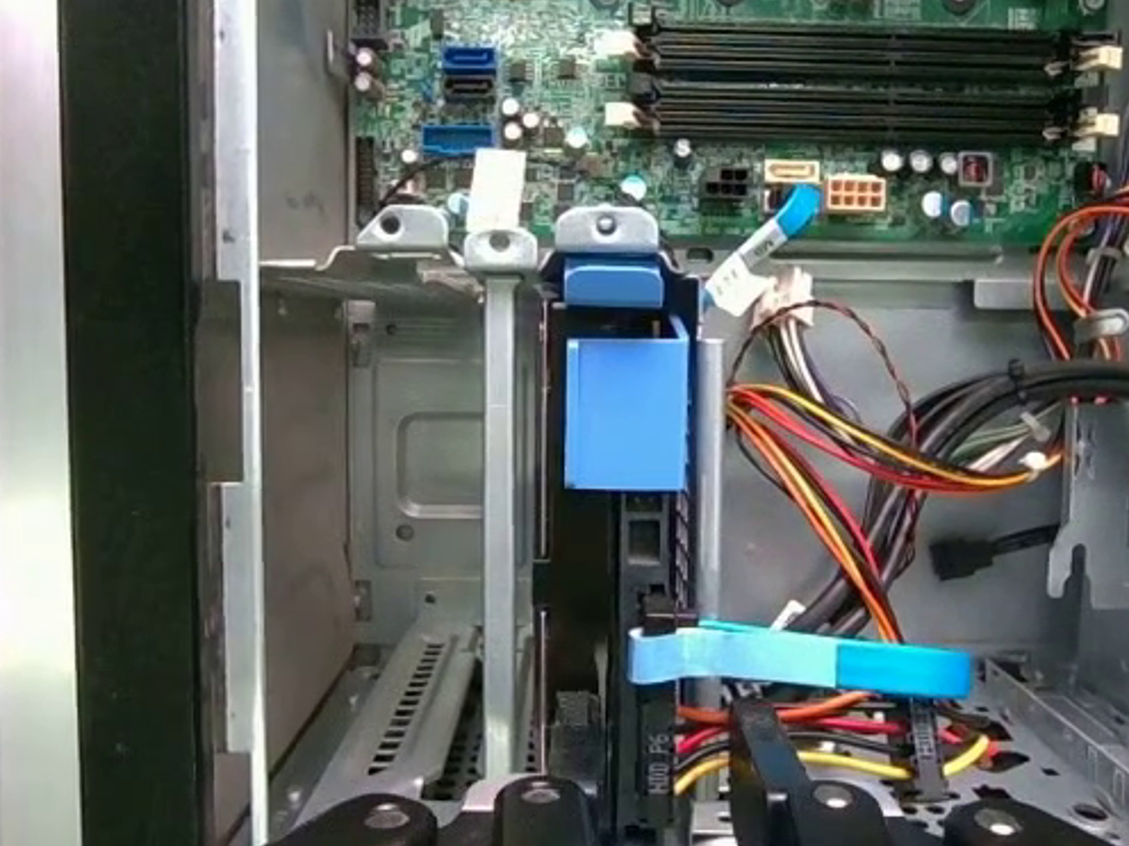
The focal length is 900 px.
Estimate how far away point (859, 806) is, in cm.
11.0
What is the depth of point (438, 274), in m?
0.191
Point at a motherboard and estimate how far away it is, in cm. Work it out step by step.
Location: (704, 21)
Opposite edges: (351, 39), (1105, 39)
Span in pixels = 1105 − 351 = 754 px
Actual span ≈ 23.6 cm
Distance from the camera = focal length × actual span ÷ span in pixels = 900 × 23.6 ÷ 754 = 28.2 cm
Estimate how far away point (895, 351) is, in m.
0.310
